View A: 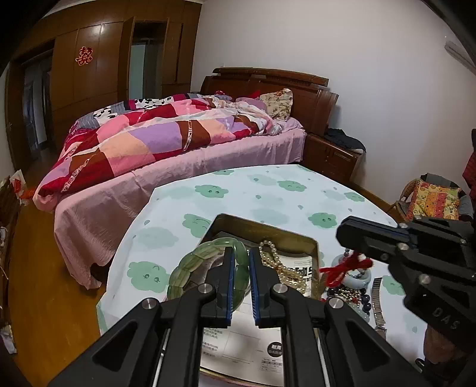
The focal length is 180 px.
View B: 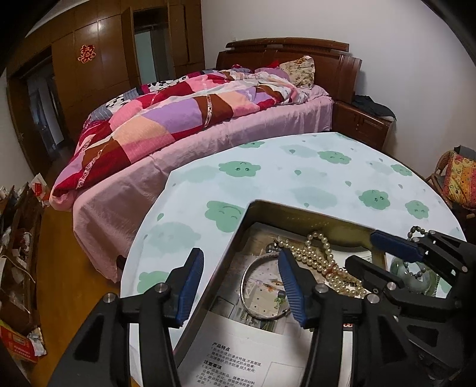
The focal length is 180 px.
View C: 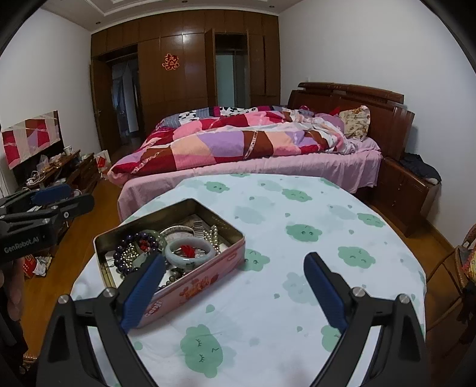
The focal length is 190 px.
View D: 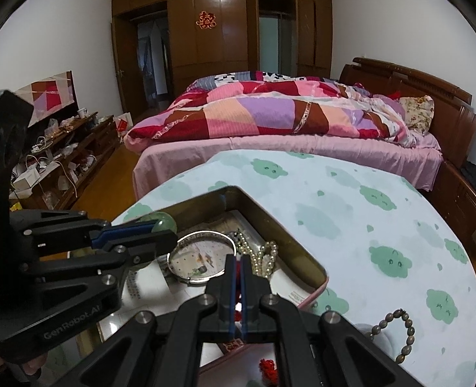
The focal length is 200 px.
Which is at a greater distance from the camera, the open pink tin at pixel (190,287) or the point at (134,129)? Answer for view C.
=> point at (134,129)
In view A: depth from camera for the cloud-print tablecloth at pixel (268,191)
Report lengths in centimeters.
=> 39.3
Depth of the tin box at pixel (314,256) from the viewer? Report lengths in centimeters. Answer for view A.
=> 22.8
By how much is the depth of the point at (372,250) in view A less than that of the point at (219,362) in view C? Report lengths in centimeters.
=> 4.7
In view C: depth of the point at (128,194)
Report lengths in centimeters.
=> 81.7
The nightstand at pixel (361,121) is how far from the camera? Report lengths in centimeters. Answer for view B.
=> 113.5
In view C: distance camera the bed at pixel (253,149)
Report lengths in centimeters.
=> 100.8
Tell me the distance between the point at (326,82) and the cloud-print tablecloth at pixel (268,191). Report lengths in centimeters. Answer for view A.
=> 172.3
